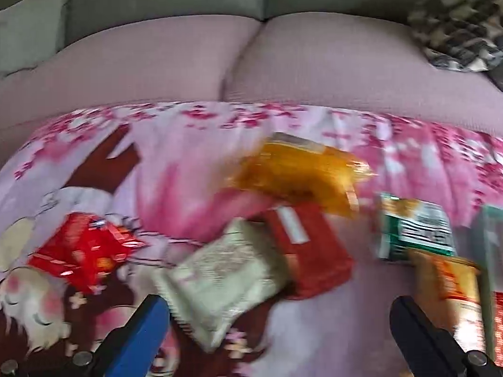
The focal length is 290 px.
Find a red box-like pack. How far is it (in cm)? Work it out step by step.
Location: (312, 248)
Opposite edges: (296, 205), (324, 292)
Span in pixels = √((324 - 296)² + (292 - 205)²) = 91 px
Physical span ≈ 6.6 cm
Depth = focal length × physical span / span in pixels = 290 × 6.6 / 91 = 21.0 cm
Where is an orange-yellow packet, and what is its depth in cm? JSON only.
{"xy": [451, 286], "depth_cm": 15.7}
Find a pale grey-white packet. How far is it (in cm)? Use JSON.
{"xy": [222, 276], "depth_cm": 18.5}
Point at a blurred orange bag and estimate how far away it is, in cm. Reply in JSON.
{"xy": [302, 173], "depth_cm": 22.2}
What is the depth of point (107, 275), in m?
0.199
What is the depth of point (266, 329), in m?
0.181
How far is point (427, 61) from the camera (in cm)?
42.2
